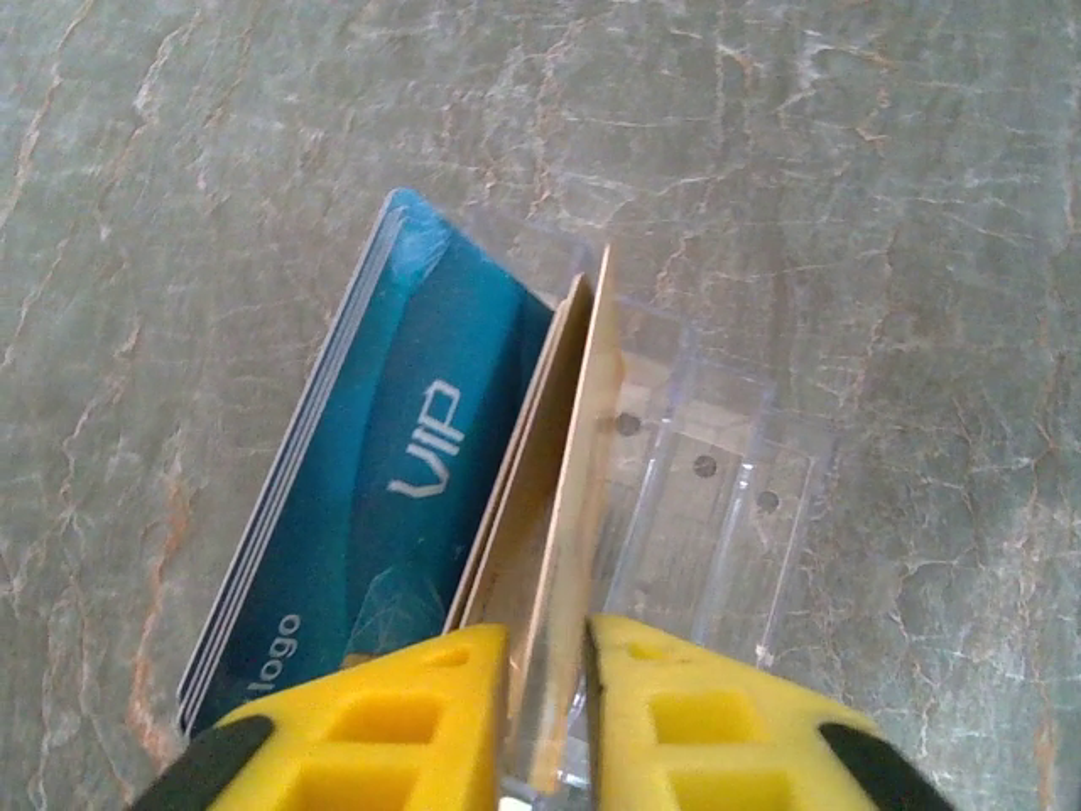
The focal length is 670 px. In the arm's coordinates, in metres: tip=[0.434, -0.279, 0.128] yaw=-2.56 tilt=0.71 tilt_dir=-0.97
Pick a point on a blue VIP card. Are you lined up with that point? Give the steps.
Blue VIP card: pixel (362, 527)
Where the gripper would land, going straight down: (551, 614)
Gap right in the picture ~ -0.030 m
Gap up in the picture ~ 0.018 m
Picture right, in the arm's axes = (cos(yaw), sin(yaw)) = (cos(-2.56), sin(-2.56)) = (-0.836, -0.549)
Picture up, in the arm's axes = (-sin(yaw), cos(yaw)) = (0.549, -0.836)
Move = gap right * picture right + gap up * picture up = -0.030 * (-0.836, -0.549) + 0.018 * (0.549, -0.836) = (0.035, 0.001) m
Goal = tip + move = (0.434, -0.279) + (0.035, 0.001) = (0.469, -0.278) m
Length of the move = sqrt(0.035**2 + 0.001**2) = 0.035 m
Lined up (within 0.02 m)? 0.035 >= 0.02, so no
